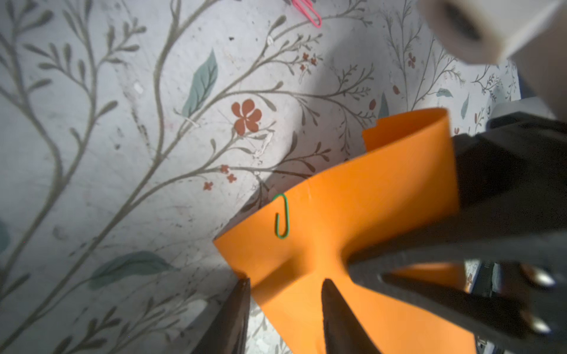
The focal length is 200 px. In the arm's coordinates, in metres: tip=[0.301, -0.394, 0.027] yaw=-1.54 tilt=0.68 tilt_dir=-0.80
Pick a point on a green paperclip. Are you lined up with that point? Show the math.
Green paperclip: pixel (281, 216)
Going straight down, the gripper lands at: (279, 285)
Error right in the image ≈ 0.001 m
Error up in the image ≈ 0.033 m
Image right, in the arm's axes = (cos(yaw), sin(yaw)) = (cos(-1.54), sin(-1.54)) = (0.031, -1.000)
Image up, in the arm's axes = (-sin(yaw), cos(yaw)) = (1.000, 0.031)
Move = error right × image right + error up × image up = 0.001 × (0.031, -1.000) + 0.033 × (1.000, 0.031) = (0.033, 0.000) m
New position = tip + move = (0.301, -0.394) + (0.033, 0.000) = (0.334, -0.394) m
Length of the move = √(0.033² + 0.000²) = 0.033 m
Lined up (within 0.02 m)? 0.033 ≥ 0.02, so no
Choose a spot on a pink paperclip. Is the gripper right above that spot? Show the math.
Pink paperclip: pixel (310, 12)
Going straight down, the gripper lands at: (279, 285)
Error right in the image ≈ 0.024 m
Error up in the image ≈ 0.135 m
Image right, in the arm's axes = (cos(yaw), sin(yaw)) = (cos(-1.54), sin(-1.54)) = (0.031, -1.000)
Image up, in the arm's axes = (-sin(yaw), cos(yaw)) = (1.000, 0.031)
Move = error right × image right + error up × image up = 0.024 × (0.031, -1.000) + 0.135 × (1.000, 0.031) = (0.136, -0.020) m
New position = tip + move = (0.301, -0.394) + (0.136, -0.020) = (0.437, -0.414) m
Length of the move = √(0.136² + (-0.020)²) = 0.137 m
Lined up (within 0.02 m)? 0.137 ≥ 0.02, so no
